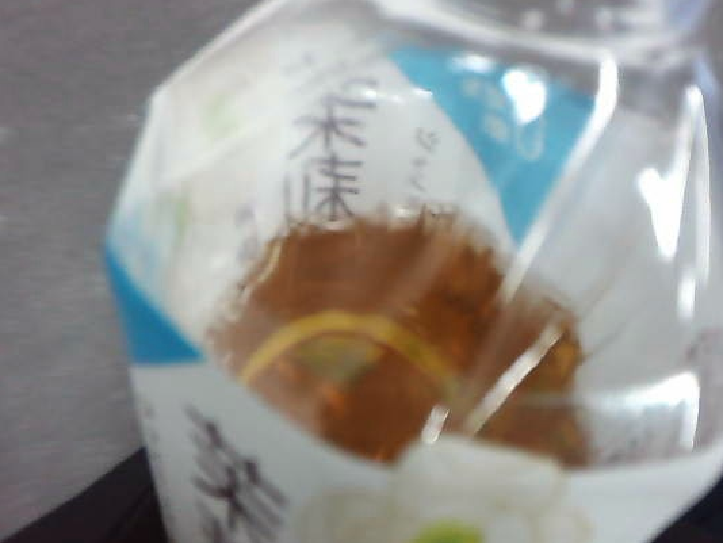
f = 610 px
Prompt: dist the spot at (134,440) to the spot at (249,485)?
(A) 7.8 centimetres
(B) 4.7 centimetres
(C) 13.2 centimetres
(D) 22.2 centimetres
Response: (D) 22.2 centimetres

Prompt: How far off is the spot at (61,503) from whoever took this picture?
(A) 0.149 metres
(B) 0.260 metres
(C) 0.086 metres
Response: (B) 0.260 metres

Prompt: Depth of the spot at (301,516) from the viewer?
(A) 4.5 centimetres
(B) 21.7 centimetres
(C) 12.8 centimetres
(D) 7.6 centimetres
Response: (D) 7.6 centimetres

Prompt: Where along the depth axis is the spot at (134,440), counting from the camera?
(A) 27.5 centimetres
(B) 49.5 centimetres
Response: (A) 27.5 centimetres

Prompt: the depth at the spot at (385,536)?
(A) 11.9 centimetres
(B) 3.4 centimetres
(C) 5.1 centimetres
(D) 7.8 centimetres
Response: (D) 7.8 centimetres

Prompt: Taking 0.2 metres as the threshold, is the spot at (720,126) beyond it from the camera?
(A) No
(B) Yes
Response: (B) Yes

